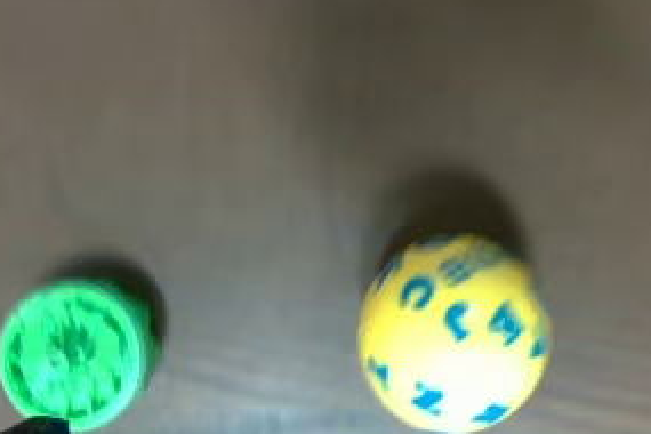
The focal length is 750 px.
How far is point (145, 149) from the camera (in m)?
0.290
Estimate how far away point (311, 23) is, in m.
0.296
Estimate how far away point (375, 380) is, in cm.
24.5
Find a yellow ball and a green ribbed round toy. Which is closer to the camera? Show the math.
Yellow ball: pixel (453, 320), depth ≈ 23.1 cm
Green ribbed round toy: pixel (78, 350), depth ≈ 26.0 cm
Comparison: 23.1 < 26.0
Closer to the camera: yellow ball
